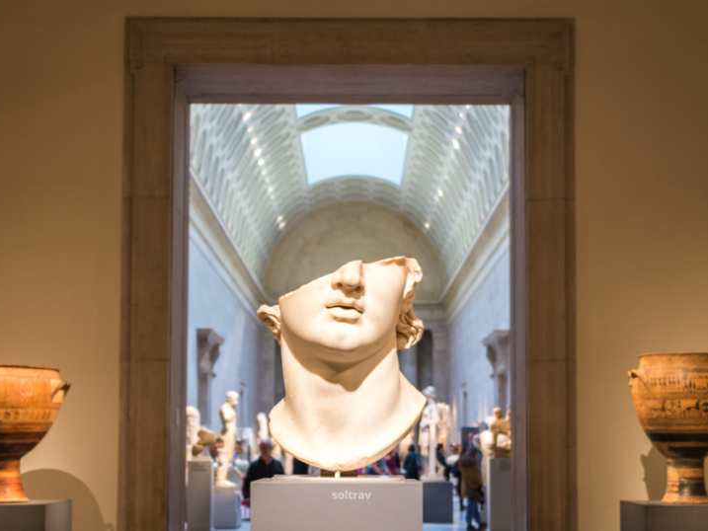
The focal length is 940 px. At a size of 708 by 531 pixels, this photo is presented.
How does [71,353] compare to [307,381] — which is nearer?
[307,381]

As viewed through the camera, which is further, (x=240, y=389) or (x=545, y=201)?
(x=240, y=389)

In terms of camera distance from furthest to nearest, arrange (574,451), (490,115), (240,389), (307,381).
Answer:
(240,389), (490,115), (574,451), (307,381)

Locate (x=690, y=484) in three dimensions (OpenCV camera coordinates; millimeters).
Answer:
(2225, 1446, 6221)

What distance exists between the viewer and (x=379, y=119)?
2106 cm

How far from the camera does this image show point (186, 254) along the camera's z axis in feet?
26.8

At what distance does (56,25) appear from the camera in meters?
7.88

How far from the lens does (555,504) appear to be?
7.34m

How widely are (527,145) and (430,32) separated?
1.25 m

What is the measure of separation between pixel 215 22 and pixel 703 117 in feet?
13.6

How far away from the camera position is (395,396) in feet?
17.6

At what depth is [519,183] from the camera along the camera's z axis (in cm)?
812

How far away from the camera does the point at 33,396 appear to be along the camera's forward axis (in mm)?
6041

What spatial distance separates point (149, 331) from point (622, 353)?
3792 mm

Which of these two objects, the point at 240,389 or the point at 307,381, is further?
the point at 240,389

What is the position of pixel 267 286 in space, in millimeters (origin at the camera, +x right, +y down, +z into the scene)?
(-2878, 703, 31133)

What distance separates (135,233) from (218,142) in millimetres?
10784

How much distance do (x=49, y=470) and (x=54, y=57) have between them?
3386mm

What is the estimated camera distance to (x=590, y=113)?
782cm

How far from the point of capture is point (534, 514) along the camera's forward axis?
24.1 feet

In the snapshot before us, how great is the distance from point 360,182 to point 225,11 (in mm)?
17530

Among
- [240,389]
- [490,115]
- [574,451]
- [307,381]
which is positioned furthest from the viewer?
[240,389]

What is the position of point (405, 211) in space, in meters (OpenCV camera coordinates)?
(1.43, -1.50, 26.21)
